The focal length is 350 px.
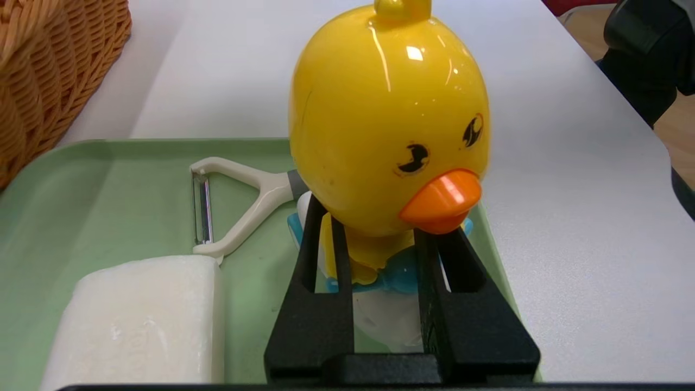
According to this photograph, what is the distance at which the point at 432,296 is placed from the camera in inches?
4.04

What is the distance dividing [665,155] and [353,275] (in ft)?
0.848

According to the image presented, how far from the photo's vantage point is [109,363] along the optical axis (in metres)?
0.129

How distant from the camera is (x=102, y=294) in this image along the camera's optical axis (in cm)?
14.5

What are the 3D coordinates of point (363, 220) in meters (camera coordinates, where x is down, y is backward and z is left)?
(0.007, -0.110, -0.005)

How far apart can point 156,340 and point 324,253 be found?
73 mm

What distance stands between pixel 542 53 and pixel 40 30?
0.381 metres

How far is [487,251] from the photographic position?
0.191 m

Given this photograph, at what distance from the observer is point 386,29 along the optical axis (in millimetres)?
94

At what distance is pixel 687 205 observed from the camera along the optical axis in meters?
0.222

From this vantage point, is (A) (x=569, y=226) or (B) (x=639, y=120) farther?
(B) (x=639, y=120)

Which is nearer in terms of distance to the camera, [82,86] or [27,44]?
[27,44]

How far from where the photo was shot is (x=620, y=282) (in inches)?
7.39

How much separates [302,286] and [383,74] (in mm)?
63

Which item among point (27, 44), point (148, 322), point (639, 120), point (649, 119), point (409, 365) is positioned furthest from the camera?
point (649, 119)

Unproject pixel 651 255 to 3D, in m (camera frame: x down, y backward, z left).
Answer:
(0.033, -0.199, -0.175)

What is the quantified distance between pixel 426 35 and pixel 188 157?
7.35 inches

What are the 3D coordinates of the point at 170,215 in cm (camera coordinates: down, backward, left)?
(1.1, -20.3, 10.2)

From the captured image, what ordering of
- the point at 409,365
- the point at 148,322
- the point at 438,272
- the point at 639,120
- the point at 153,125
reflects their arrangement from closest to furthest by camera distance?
the point at 409,365, the point at 438,272, the point at 148,322, the point at 153,125, the point at 639,120

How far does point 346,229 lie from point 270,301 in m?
0.069

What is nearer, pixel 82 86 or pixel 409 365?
pixel 409 365

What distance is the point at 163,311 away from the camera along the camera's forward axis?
5.57 inches

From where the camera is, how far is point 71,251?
0.186 m
